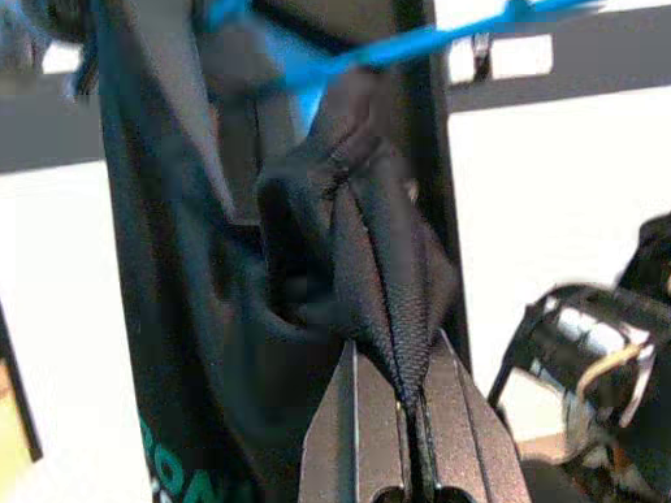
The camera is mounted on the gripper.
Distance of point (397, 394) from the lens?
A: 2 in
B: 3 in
B: 3 in
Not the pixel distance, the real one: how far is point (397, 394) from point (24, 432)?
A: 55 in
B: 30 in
A: 55 in
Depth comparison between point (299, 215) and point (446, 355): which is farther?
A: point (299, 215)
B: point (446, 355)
A: point (299, 215)
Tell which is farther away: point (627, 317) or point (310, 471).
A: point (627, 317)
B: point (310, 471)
A: point (627, 317)
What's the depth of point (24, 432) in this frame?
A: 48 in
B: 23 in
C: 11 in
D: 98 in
A: 48 in
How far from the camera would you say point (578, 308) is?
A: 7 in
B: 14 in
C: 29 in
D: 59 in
C: 29 in
